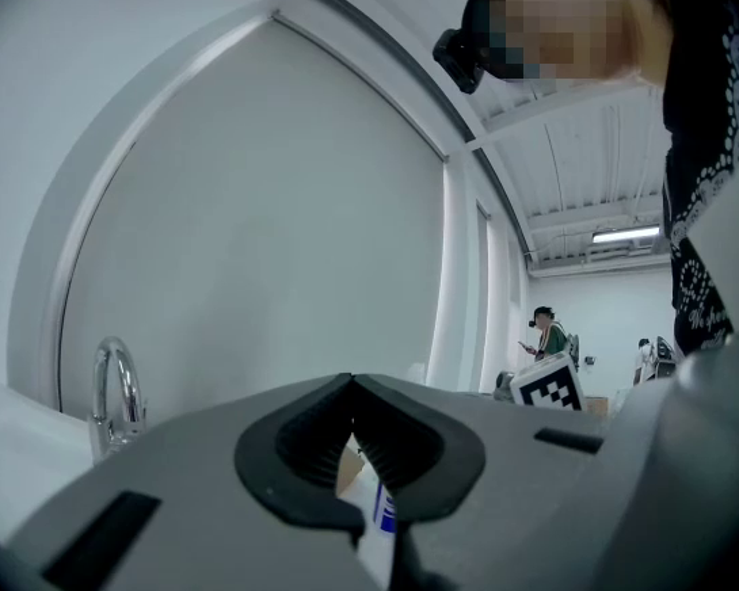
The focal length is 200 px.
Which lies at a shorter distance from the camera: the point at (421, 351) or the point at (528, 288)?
From the camera's viewpoint, the closer of the point at (421, 351) and the point at (528, 288) is the point at (421, 351).
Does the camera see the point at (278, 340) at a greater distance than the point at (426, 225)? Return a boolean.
False
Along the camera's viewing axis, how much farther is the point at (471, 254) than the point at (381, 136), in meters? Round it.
Depth-wise, the point at (471, 254) exceeds the point at (381, 136) by 0.3m.
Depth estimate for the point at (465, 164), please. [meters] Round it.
Relative to the camera, the point at (465, 164) sits at a depth of 1.4m.
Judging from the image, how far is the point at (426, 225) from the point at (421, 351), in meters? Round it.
Between the point at (426, 225) and the point at (421, 351), the distance is 0.8m.
